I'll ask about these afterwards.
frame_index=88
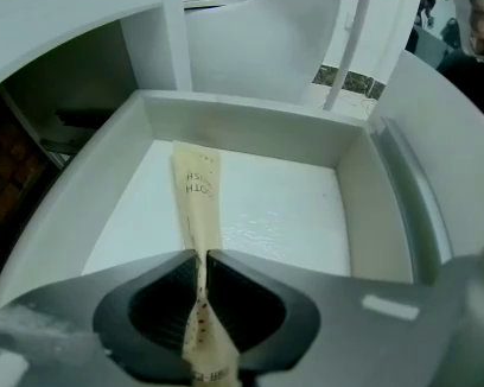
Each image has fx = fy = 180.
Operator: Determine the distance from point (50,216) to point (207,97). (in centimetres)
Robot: That's roughly 15.3 centimeters.
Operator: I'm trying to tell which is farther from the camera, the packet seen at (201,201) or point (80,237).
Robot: It would be the packet seen at (201,201).
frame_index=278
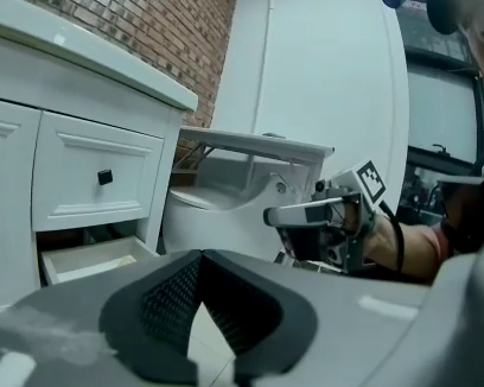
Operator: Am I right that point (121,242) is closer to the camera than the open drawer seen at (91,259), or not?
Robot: No
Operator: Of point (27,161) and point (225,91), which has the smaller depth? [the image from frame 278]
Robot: Point (27,161) is nearer.
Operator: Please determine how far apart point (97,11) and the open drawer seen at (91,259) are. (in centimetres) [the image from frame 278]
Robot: Around 95.5 centimeters, point to point.
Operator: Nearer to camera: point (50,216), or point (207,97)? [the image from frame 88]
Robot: Point (50,216) is nearer.
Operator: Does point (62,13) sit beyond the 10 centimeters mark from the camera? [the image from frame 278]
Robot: Yes
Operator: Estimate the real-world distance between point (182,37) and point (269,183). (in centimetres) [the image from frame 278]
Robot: About 101.2 centimeters apart.
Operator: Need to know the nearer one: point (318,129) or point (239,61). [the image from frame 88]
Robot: That would be point (318,129).
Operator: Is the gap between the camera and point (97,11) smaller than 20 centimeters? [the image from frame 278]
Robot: No
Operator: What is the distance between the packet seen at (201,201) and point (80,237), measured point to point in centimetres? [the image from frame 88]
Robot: Best guess: 9.9 centimeters.
